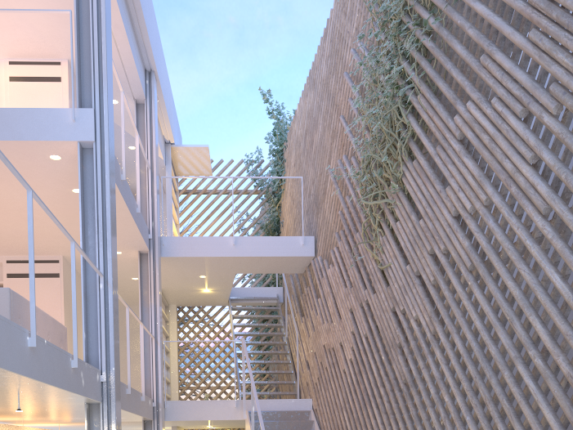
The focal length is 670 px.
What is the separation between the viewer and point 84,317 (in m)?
3.52

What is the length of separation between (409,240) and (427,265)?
300 millimetres

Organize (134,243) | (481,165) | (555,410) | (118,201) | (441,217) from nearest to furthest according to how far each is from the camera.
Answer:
(555,410), (481,165), (441,217), (118,201), (134,243)

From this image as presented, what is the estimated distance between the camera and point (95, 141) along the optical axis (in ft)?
12.5

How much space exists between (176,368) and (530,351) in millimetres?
5484

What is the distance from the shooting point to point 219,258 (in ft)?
19.0

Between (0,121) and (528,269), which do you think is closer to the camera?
(528,269)

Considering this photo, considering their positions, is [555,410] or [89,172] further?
[89,172]

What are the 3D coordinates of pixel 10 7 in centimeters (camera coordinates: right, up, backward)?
(-171, 119, -490)

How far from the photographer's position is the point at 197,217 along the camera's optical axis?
25.7ft

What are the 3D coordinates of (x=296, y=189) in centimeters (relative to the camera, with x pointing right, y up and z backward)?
(9, 21, -689)

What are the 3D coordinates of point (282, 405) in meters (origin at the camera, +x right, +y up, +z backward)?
(-0.03, -1.48, -5.37)

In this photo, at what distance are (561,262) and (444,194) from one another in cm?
218

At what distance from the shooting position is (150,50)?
577 cm

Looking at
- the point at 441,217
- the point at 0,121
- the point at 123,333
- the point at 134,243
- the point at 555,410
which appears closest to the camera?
the point at 555,410

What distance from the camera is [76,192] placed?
4.41 m

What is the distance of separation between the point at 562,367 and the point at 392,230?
1951mm

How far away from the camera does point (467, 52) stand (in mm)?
2968

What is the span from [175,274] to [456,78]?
373 centimetres

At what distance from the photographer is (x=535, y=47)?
7.98 ft

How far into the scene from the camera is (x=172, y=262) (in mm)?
5853

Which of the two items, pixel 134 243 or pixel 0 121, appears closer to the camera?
pixel 0 121

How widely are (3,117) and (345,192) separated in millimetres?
2224
